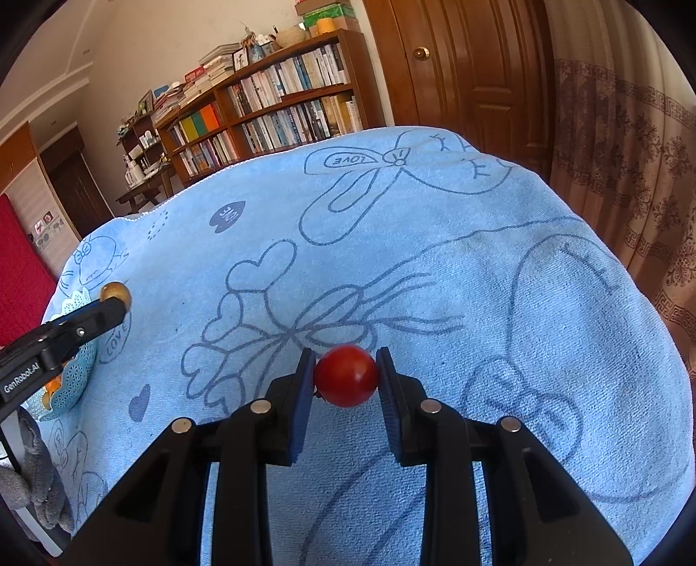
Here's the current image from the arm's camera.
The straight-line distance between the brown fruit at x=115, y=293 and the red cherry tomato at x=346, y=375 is 6.3 in.
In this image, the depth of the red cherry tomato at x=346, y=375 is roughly 4.2 in.
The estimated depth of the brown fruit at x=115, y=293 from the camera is 5.1 in.
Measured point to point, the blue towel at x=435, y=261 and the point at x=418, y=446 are 6.0 in apart.
